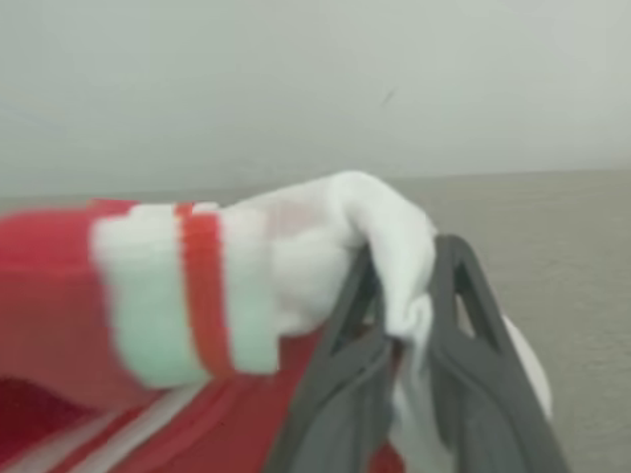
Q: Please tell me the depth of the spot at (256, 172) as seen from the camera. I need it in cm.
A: 54.0 centimeters from the camera.
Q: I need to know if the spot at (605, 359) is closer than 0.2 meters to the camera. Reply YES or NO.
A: NO
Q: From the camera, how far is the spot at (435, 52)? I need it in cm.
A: Maybe 52.8 centimeters.
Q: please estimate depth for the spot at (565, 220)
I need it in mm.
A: I'd say 420 millimeters.
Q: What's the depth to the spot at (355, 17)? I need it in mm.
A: Roughly 496 millimeters.
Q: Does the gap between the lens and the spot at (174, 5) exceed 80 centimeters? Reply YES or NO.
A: NO
